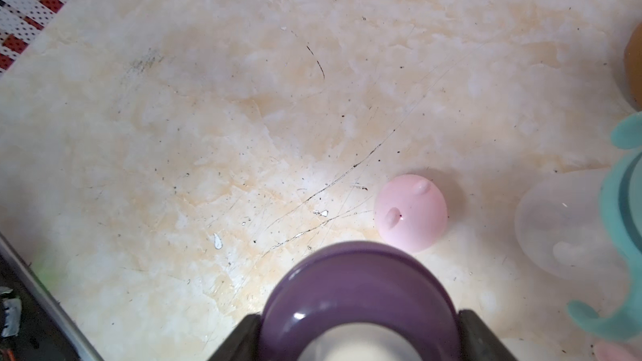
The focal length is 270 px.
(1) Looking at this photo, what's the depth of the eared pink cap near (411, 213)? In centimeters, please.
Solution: about 22.1 cm
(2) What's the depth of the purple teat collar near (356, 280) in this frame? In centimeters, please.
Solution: about 7.7 cm
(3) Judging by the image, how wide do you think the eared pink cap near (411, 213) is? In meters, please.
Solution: about 0.062 m
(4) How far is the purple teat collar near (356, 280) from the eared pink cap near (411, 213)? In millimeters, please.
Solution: about 150 mm
